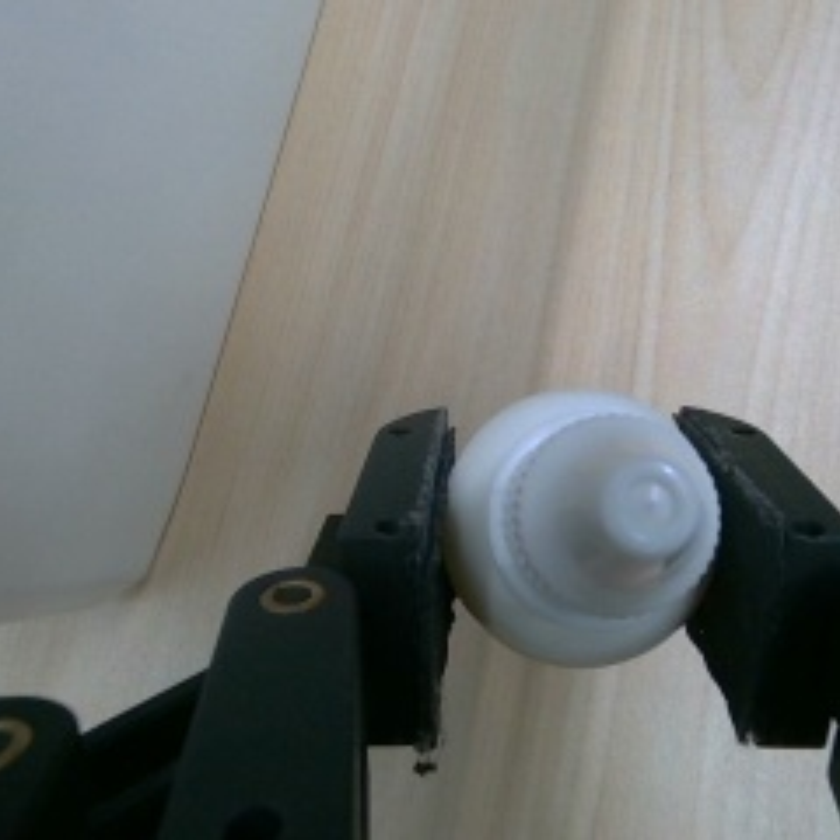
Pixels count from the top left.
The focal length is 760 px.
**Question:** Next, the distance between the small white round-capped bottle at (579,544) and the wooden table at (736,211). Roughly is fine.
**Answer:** 11 cm

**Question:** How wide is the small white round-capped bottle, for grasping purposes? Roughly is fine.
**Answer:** 3 cm

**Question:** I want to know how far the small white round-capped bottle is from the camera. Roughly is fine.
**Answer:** 8 cm

